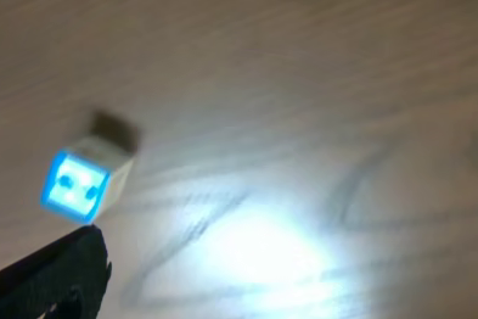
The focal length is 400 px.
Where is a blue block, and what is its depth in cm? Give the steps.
Location: (78, 178)
Endpoints: (47, 175), (101, 199)
Apparent span = sqrt((101 - 47)^2 + (199 - 175)^2) = 59 px
Actual span ≈ 3.0 cm
Depth = focal length * actual span / apparent span = 400 * 3.0 / 59 = 20.3 cm
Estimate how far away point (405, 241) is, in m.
0.229
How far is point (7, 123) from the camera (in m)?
0.226
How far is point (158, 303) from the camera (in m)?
0.244
